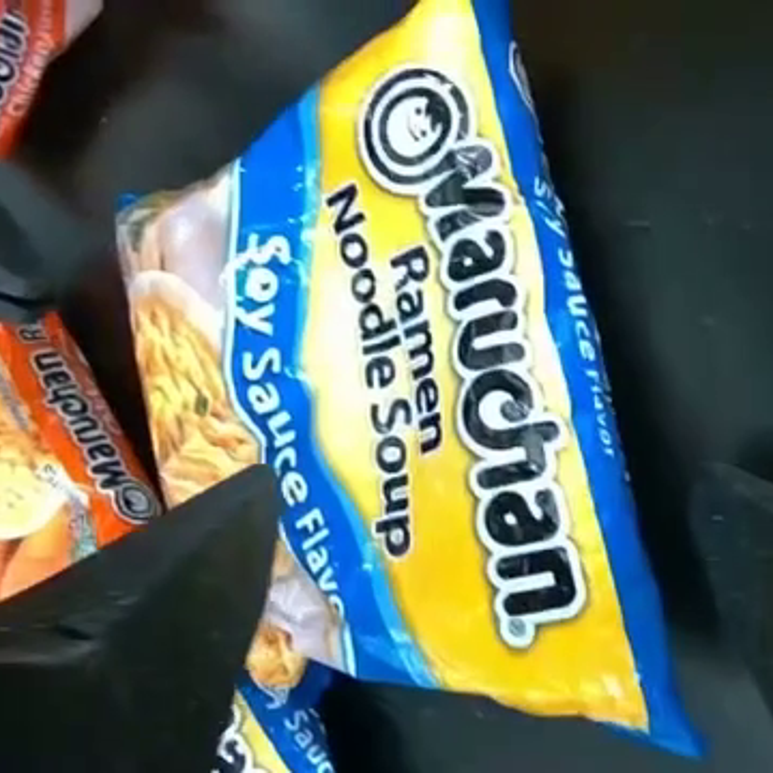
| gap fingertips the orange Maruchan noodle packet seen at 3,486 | 6.5 inches |
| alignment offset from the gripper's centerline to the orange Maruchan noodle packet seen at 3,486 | 5.3 inches to the left / 1.7 inches down |
